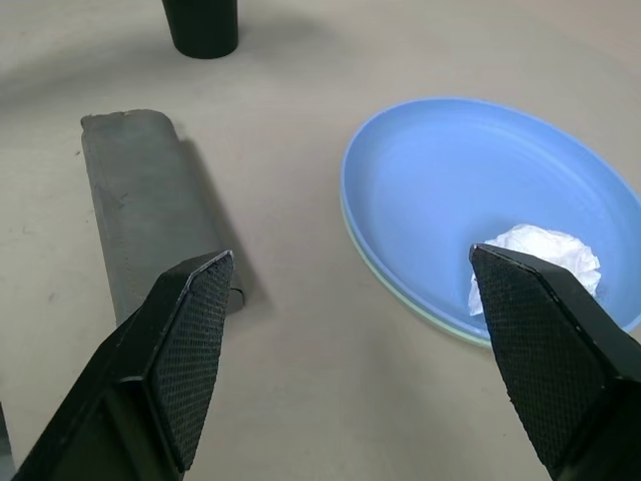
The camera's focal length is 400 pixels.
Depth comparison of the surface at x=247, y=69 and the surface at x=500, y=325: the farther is the surface at x=247, y=69.
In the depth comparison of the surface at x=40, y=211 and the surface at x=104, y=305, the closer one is the surface at x=104, y=305.
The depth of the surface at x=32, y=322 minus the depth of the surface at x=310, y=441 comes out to 0.030m.
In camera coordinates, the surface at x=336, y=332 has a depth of 0.214m.
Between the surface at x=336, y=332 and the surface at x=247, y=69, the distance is 0.269m.
